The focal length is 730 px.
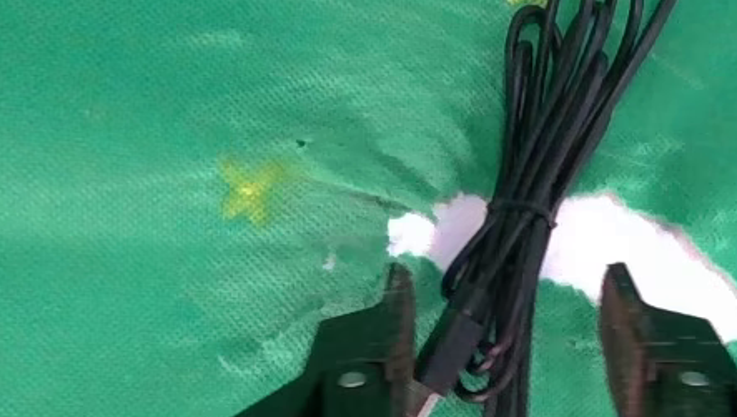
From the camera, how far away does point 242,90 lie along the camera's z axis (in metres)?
0.18

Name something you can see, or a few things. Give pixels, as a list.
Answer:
- thinner black cable (533, 163)

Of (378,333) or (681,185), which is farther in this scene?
(681,185)

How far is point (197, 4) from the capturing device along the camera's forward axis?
185 mm

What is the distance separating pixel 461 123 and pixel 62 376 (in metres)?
0.11

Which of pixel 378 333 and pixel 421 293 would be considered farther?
pixel 421 293

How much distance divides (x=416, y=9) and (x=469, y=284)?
0.235 ft

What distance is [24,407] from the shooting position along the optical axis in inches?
6.88

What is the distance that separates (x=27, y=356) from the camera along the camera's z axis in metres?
0.18

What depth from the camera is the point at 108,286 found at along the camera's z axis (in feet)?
0.59

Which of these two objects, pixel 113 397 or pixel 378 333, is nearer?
pixel 378 333

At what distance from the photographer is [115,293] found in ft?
0.59

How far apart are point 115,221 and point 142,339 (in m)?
0.03

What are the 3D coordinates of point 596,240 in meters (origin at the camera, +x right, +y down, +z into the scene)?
(0.061, 0.008, 0.188)

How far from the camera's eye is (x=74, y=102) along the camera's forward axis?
0.18 metres

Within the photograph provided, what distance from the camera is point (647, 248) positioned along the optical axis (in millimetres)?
189

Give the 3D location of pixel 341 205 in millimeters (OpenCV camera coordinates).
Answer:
(-6, -1, 183)

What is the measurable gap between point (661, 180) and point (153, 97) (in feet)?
0.43
